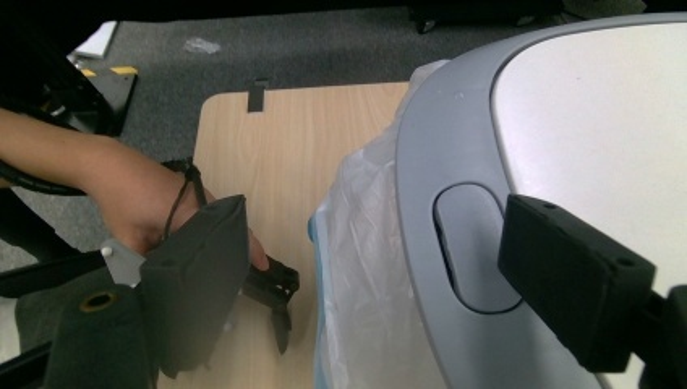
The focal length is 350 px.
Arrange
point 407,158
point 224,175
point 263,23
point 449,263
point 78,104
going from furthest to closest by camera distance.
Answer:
point 263,23, point 78,104, point 224,175, point 407,158, point 449,263

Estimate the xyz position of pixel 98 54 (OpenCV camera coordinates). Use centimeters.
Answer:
(-101.1, -57.7, 144.3)

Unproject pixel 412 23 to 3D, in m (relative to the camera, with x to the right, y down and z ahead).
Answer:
(0.297, -0.729, 1.499)

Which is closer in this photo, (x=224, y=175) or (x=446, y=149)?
(x=446, y=149)

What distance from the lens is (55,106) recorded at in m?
1.321

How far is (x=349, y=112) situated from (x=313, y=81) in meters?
0.983

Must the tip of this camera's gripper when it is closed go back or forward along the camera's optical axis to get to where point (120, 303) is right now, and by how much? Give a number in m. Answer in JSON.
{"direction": "back", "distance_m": 0.049}

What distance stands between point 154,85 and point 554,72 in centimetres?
153.9

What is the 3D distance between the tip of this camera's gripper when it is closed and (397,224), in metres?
0.018

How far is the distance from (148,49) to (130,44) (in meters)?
0.092

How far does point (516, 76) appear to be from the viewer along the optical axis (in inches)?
5.50

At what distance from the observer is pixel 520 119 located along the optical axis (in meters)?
0.128

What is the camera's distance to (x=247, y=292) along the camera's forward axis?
0.943 feet

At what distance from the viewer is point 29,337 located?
390mm

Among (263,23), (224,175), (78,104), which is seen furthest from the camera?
(263,23)

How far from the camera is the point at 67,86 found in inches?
48.20

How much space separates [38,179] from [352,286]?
300 millimetres

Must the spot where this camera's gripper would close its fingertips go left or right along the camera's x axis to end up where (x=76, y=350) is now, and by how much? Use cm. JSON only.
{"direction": "left", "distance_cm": 4.9}

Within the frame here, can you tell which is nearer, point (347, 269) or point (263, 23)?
point (347, 269)

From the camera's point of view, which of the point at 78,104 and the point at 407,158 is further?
the point at 78,104

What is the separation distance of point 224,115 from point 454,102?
0.385 metres

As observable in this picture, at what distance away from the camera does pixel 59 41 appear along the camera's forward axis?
1.177m

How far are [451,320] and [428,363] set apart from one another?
0.021 m

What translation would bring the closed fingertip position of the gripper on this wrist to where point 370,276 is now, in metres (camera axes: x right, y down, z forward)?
(0.001, 0.024, 0.019)

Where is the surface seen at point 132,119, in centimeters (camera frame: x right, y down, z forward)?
(-79.2, -28.1, 131.5)

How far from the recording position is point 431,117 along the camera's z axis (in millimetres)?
133

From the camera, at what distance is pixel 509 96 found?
13.4 cm
